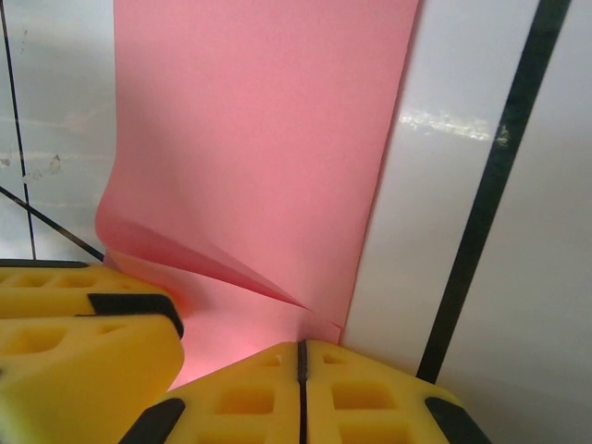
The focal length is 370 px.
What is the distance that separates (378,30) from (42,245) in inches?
7.57

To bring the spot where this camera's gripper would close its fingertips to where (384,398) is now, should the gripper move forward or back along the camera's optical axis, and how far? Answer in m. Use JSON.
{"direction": "back", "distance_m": 0.025}

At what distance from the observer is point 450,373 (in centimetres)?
7.3

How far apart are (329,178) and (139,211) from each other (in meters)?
0.076

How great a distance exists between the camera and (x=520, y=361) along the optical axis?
0.212 ft

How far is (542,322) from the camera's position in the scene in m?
0.061

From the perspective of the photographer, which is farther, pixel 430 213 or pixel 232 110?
pixel 232 110

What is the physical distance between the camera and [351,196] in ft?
0.254

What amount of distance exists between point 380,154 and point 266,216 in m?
0.034

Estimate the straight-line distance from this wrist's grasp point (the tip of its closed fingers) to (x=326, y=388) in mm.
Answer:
28

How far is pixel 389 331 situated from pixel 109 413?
64 mm

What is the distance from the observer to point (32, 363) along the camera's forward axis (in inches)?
2.72

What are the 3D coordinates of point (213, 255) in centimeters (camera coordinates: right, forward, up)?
(-2.4, 10.7, -0.9)

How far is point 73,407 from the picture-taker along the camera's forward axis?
73mm

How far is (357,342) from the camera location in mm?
84

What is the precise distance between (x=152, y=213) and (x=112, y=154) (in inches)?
1.11

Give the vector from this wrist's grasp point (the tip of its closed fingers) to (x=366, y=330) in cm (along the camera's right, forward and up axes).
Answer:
(1.4, -1.1, 1.1)

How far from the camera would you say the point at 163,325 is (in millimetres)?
92

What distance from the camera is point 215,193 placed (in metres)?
0.101

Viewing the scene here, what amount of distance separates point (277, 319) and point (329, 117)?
0.053 meters

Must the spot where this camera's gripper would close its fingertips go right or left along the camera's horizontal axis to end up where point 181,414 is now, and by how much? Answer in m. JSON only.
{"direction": "left", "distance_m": 0.021}

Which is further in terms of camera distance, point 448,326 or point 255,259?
point 255,259

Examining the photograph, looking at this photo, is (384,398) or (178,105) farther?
(178,105)

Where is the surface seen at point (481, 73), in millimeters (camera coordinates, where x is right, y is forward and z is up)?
(30, 59, 25)

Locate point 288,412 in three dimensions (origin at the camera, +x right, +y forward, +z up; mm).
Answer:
(-1, 59, -30)
